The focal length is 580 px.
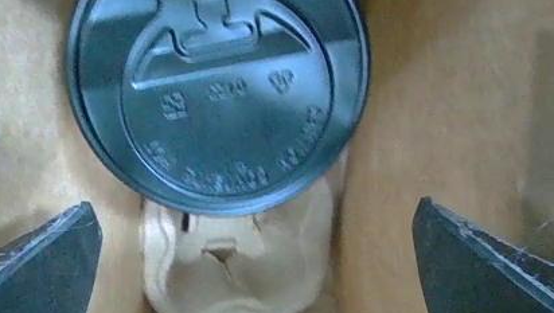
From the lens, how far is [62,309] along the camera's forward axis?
0.121 meters

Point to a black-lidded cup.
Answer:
(218, 62)

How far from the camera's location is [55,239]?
0.386ft

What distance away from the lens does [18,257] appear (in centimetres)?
10.4

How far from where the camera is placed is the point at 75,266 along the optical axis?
0.130 metres

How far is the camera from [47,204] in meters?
0.153

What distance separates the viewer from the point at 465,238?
117 mm
